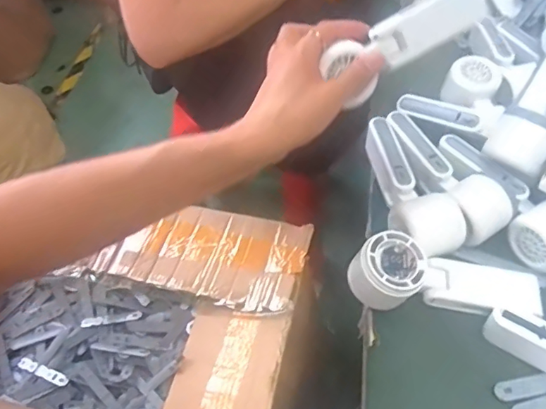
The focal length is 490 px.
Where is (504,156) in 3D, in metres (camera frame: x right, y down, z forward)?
(0.226, -0.047, 0.475)

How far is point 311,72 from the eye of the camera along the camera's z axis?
40.7cm

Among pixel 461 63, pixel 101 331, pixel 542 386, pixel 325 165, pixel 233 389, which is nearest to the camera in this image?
pixel 542 386

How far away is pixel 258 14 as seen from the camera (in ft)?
2.06

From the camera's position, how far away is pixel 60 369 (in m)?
0.72

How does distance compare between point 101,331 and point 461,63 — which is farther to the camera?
point 101,331

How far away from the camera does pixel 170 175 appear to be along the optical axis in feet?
1.26

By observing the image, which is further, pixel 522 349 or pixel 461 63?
pixel 461 63

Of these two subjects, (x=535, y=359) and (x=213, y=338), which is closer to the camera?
(x=535, y=359)

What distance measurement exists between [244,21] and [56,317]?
0.52m

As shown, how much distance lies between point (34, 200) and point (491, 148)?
41.3cm

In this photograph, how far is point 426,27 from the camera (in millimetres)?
442

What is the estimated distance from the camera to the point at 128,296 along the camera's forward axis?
0.77 metres

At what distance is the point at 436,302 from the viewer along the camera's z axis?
1.402 feet

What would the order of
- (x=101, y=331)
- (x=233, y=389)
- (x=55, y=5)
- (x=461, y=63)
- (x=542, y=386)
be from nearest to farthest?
1. (x=542, y=386)
2. (x=461, y=63)
3. (x=233, y=389)
4. (x=101, y=331)
5. (x=55, y=5)

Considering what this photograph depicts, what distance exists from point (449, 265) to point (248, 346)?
319mm

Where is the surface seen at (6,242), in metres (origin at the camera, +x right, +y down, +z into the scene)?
(-0.188, 0.027, 0.347)

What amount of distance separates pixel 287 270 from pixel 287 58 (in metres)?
0.37

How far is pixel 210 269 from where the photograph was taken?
72.7 centimetres

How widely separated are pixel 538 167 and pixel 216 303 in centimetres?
44.2

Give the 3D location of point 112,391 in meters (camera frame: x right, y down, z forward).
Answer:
(-0.234, 0.272, 0.716)

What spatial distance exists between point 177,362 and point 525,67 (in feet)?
1.87

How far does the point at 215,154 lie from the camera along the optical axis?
387 mm
